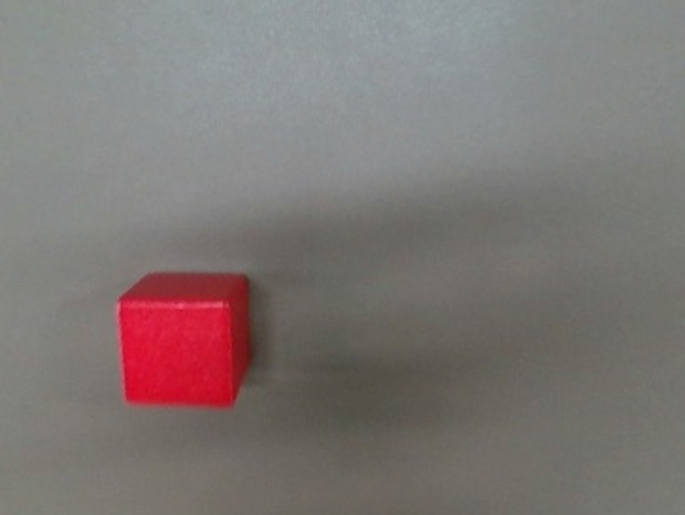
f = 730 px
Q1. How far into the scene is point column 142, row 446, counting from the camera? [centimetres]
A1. Estimated at 36.8 centimetres.

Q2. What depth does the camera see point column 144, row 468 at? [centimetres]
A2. Maybe 37.1 centimetres.

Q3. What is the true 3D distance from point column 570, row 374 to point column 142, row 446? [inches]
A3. ~8.6 inches

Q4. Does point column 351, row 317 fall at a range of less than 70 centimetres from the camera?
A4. yes

